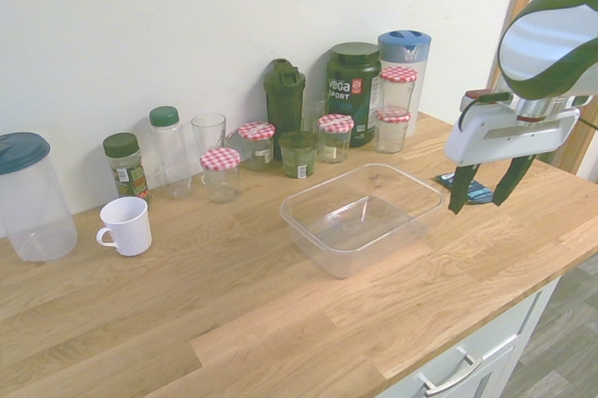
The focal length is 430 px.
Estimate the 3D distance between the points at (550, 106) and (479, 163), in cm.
10.7
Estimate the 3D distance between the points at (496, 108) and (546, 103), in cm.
5.3
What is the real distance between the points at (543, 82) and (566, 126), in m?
0.26
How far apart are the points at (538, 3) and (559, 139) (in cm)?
28.0
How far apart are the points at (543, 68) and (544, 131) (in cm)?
23.6
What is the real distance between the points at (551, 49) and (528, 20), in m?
0.04
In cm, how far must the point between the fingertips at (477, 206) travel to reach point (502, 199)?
4.1
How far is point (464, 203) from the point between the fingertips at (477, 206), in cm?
5.0
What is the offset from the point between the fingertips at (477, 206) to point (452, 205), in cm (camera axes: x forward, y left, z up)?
-1.6, 4.8, 0.1
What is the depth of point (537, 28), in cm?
40.8
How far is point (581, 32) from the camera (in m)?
0.38
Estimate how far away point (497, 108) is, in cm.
56.3
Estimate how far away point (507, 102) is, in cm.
55.4
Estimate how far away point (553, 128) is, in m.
0.61
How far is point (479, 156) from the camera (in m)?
0.59
